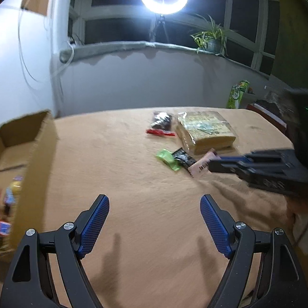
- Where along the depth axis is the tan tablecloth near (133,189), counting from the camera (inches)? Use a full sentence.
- Along the camera's viewing axis, the tan tablecloth near (133,189) is 7.3in out.
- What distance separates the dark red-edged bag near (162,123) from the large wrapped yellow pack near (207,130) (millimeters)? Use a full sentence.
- The distance from the dark red-edged bag near (162,123) to the large wrapped yellow pack near (207,130) is 90mm.
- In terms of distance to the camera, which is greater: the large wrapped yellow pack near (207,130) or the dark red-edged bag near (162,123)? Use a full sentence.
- Of the pair the large wrapped yellow pack near (207,130) and the dark red-edged bag near (162,123), the one farther out is the dark red-edged bag.
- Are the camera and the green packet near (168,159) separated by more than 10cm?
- yes
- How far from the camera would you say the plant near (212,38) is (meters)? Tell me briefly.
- The plant near (212,38) lies at roughly 0.589m from the camera.
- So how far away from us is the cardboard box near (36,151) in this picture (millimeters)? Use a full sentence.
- The cardboard box near (36,151) has a depth from the camera of 147mm.
